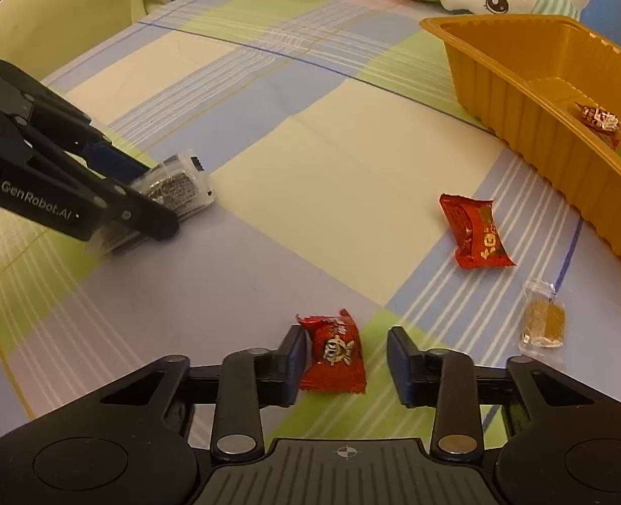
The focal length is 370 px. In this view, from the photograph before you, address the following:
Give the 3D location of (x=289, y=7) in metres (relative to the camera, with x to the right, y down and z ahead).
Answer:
(-0.037, -0.332, 0.437)

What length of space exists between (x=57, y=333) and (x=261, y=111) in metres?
0.22

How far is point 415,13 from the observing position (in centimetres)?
40.8

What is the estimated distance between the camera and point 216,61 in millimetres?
352

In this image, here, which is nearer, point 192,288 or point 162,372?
point 162,372

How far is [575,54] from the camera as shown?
0.28 m

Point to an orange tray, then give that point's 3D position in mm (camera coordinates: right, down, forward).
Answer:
(499, 97), at (124, -104, 215)

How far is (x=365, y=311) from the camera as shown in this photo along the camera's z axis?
18.0 centimetres

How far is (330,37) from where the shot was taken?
0.36m

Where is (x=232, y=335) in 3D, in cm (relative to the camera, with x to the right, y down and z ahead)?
(-3.8, 4.0, 17.8)

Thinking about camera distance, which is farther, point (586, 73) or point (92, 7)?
point (92, 7)

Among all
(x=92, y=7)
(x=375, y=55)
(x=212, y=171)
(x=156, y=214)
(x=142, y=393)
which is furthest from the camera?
(x=92, y=7)

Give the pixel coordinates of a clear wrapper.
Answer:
(541, 319)

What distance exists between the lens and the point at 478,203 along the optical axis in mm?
193

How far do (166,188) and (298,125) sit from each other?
112 mm

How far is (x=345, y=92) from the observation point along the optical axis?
29.5cm

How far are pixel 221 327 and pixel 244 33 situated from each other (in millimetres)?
368

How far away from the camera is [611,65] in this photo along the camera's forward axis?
0.801 ft

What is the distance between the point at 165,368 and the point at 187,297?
11.0 centimetres

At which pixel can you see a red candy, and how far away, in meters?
(334,352), 0.154 meters
